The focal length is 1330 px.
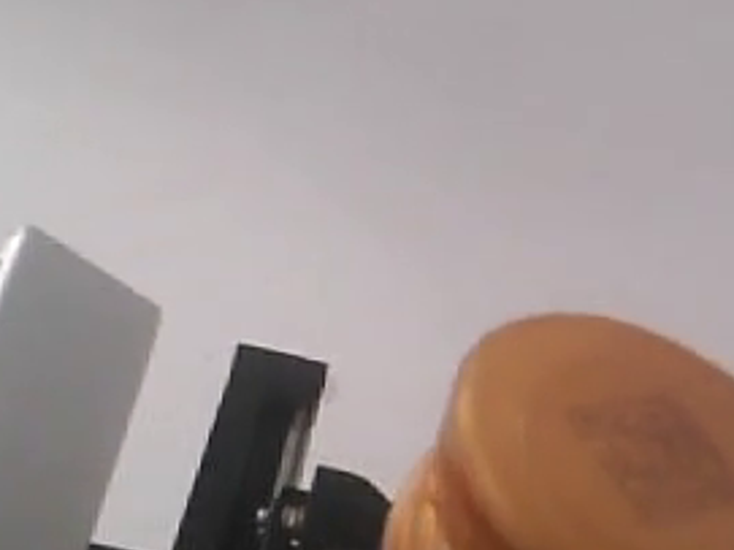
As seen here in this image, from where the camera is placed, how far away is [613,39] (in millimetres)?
554

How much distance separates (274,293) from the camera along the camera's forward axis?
1.536ft

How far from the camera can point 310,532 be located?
0.24 m

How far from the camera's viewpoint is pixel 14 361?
6.68 inches

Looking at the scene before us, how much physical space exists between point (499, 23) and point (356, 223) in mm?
129

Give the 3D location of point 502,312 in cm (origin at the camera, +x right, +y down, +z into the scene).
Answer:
(4.7, 1.3, 46.0)

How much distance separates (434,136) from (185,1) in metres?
0.14

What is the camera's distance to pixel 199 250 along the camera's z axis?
48.4cm

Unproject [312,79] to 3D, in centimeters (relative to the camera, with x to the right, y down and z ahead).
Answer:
(-2.2, -7.9, 54.2)

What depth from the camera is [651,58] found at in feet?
1.79

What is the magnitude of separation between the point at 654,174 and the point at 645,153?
1.2 cm

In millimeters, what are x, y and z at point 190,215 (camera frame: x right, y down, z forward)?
(-65, -22, 495)

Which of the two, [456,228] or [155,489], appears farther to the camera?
[456,228]

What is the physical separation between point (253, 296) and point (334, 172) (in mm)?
67

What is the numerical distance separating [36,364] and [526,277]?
31.4 centimetres

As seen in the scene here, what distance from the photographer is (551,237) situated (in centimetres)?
48.3

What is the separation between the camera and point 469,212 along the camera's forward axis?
49.2cm

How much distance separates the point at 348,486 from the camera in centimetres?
25.2

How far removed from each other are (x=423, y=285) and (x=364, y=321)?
2.6cm
